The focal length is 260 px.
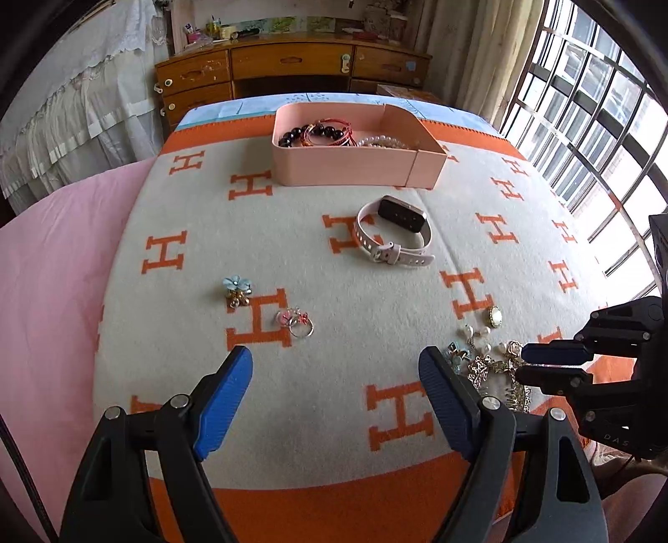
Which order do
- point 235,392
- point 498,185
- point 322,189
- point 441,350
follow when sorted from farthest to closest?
point 498,185 → point 322,189 → point 441,350 → point 235,392

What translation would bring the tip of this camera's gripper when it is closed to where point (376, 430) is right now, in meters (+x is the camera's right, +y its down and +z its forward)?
(0.028, 0.059, 0.013)

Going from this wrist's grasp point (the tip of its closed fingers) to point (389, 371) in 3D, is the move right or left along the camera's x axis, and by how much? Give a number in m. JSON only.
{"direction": "right", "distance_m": 0.039}

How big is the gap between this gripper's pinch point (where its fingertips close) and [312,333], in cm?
4.5

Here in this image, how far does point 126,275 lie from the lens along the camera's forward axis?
0.182 meters

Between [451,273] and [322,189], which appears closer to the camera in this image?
[451,273]

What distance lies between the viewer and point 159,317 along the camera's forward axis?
16.8 cm

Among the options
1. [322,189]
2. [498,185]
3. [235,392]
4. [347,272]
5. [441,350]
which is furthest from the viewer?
[498,185]

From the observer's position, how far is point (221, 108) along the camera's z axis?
360mm

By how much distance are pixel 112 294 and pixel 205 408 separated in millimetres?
193

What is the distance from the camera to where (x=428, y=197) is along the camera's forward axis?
0.256 m

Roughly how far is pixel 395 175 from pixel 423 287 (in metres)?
0.125

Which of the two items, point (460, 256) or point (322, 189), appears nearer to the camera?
point (460, 256)

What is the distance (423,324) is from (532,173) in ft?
1.393

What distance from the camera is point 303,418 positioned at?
0.475 feet

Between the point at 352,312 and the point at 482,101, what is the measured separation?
860 mm

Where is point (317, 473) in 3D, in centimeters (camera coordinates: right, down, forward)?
(-0.9, 11.7, 12.7)

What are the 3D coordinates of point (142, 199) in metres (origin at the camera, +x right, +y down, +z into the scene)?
(-0.224, -0.099, 0.231)

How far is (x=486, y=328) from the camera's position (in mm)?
183

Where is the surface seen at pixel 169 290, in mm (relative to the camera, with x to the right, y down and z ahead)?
(-133, 6, 180)

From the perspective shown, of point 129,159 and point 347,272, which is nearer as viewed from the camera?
point 347,272

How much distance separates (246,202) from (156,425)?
21.5 centimetres

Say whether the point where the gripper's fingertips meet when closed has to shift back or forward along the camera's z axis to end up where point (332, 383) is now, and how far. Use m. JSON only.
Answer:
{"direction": "forward", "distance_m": 0.027}

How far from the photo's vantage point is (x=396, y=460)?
0.437 ft

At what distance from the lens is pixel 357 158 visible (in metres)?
0.225

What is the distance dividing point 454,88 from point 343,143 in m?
0.896

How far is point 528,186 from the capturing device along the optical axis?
312mm
